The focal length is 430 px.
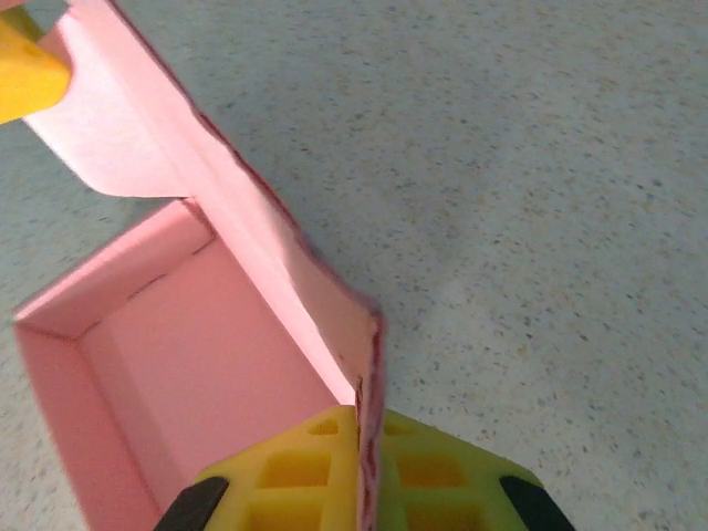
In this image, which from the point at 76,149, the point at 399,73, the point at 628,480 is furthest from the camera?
the point at 399,73

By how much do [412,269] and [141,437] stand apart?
0.549ft

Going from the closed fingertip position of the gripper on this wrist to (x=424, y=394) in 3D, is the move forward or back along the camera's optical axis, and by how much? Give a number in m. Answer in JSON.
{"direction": "forward", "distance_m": 0.125}

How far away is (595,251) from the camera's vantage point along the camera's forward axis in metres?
0.227

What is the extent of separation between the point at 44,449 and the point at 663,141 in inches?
14.99

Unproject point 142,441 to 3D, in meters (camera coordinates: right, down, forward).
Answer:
(-0.111, 0.089, 0.222)

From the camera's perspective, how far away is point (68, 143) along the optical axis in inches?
6.61

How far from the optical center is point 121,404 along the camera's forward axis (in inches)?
9.05

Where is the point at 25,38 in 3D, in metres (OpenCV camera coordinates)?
(-0.103, -0.072, 0.134)

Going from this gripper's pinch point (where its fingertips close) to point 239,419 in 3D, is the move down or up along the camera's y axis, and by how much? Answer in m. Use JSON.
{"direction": "down", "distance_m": 0.042}

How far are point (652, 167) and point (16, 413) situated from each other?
379 millimetres

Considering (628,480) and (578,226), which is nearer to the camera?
(628,480)

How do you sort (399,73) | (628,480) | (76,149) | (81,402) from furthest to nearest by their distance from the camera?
1. (399,73)
2. (81,402)
3. (628,480)
4. (76,149)

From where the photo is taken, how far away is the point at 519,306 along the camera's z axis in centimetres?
22.4

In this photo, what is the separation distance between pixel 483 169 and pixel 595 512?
0.179 m

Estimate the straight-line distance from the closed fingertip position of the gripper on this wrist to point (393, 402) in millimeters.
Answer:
131

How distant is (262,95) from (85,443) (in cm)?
22.0

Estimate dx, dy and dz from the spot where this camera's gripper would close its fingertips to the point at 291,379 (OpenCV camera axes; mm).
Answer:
(-34, 22, 129)

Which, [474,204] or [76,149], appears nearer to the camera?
[76,149]

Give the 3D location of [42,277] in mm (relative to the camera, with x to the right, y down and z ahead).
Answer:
(-191, 4, 262)

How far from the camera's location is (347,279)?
23.8 centimetres

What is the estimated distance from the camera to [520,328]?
22.1cm

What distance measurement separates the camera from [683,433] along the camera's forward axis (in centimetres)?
20.0

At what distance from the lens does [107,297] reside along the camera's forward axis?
0.780 ft

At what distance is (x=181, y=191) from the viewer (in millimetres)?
220

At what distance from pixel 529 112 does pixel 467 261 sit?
0.100 meters
